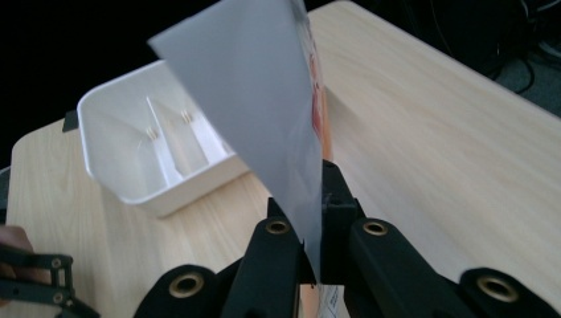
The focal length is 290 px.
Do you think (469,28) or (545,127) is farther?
(469,28)

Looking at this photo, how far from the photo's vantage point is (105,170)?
0.890 feet

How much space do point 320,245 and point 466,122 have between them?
1.088 ft

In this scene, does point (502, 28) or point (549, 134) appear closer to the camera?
point (549, 134)

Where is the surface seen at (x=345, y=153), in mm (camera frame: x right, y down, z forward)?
(76, -7, 331)

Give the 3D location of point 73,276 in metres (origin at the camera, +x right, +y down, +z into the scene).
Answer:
(-0.210, 0.119, 0.290)

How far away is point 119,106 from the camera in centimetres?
33.5

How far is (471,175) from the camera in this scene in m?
0.291

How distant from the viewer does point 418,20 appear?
123.1 centimetres

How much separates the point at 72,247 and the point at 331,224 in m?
0.343

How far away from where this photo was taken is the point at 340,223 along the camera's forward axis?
7.8 cm

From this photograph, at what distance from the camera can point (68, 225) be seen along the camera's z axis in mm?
327

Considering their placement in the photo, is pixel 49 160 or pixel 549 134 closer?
pixel 549 134

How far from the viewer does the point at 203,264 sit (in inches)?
10.93

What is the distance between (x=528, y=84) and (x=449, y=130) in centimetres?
129.1

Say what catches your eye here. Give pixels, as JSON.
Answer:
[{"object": "pouch", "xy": [254, 88]}]

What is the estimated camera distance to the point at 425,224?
26.9cm

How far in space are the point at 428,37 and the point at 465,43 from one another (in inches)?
6.01
